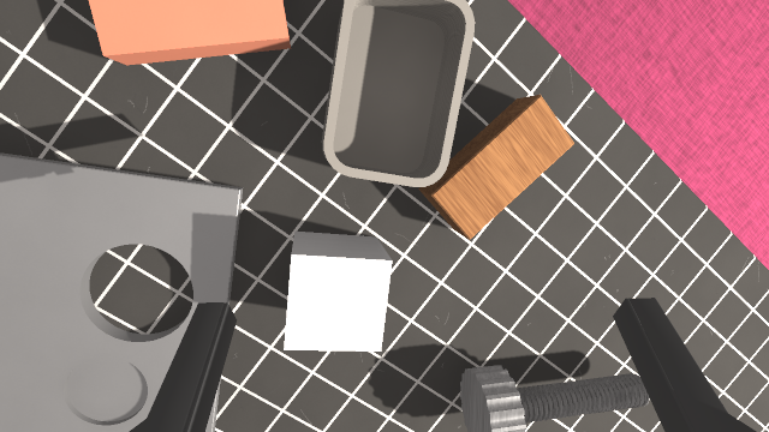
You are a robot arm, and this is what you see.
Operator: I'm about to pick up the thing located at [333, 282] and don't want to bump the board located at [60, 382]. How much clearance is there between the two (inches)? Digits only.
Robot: 1.2
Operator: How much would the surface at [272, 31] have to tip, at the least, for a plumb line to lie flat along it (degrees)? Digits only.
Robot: 89
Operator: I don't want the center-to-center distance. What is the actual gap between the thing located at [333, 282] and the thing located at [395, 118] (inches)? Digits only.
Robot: 1.4
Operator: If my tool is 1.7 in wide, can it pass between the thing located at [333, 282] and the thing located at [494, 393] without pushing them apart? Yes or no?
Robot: Yes
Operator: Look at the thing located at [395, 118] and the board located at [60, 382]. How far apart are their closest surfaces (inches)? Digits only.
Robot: 1.8
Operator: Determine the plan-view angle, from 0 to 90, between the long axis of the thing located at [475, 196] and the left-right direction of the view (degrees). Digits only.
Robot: 42
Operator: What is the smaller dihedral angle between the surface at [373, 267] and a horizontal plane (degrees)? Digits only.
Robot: 0
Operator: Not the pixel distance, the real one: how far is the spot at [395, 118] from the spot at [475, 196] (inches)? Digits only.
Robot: 2.3
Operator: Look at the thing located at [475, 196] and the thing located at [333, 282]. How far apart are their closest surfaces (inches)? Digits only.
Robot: 1.4
